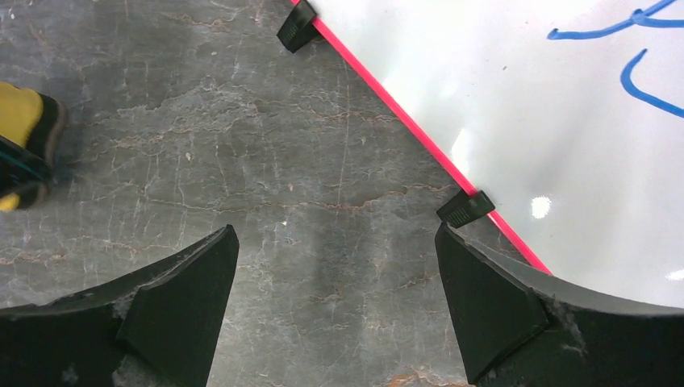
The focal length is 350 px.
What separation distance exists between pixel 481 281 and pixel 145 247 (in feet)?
0.702

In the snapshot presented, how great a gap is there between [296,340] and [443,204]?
0.130m

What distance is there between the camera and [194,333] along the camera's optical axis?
10.6cm

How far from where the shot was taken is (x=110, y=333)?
6.7 cm

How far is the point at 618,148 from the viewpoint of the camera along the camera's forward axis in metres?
0.163

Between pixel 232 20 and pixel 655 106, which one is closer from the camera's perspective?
pixel 655 106

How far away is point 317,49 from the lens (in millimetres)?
242

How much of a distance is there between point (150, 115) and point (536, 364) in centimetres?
25.5

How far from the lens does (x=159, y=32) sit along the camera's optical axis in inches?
9.62

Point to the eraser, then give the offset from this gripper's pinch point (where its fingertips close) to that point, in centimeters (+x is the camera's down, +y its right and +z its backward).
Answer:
[18,113], offset (-6.3, -18.0, -4.6)

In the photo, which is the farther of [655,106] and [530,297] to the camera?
[655,106]

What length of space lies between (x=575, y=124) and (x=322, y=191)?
145mm

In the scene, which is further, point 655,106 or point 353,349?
point 353,349

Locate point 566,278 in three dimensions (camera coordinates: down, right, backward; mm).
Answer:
(47, 128, -195)

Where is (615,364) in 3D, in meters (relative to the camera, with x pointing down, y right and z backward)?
(0.028, 0.045, -0.057)

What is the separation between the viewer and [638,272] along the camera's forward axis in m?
0.177

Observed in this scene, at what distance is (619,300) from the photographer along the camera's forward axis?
7.4 centimetres

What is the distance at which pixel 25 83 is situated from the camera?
9.52 inches
